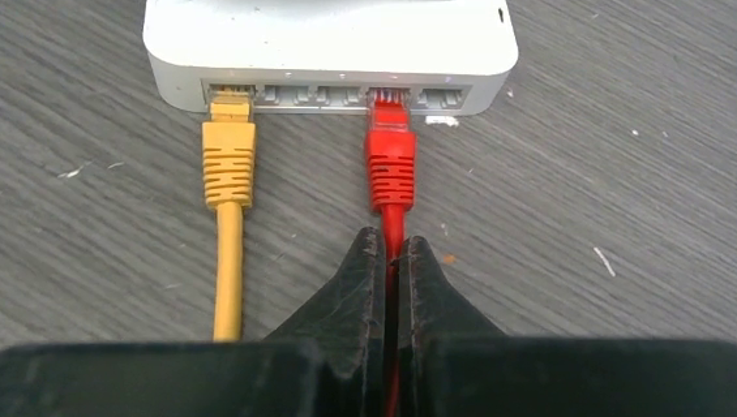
**Which has the larger distance to the camera, the point at (578,155) or the point at (703,388)?
[A] the point at (703,388) [B] the point at (578,155)**
[B] the point at (578,155)

**Can you measure the point at (725,246) to the point at (703,388)?
[A] 6.6 inches [B] 28.4 inches [C] 13.7 inches**
[A] 6.6 inches

**How far is the point at (432,3) from where the picture was taken?
[A] 6.3 inches [B] 10.3 inches**
[A] 6.3 inches

**depth from camera for the point at (11,128)
[A] 6.0 inches [B] 3.0 inches [C] 1.5 inches [D] 12.3 inches**
[A] 6.0 inches

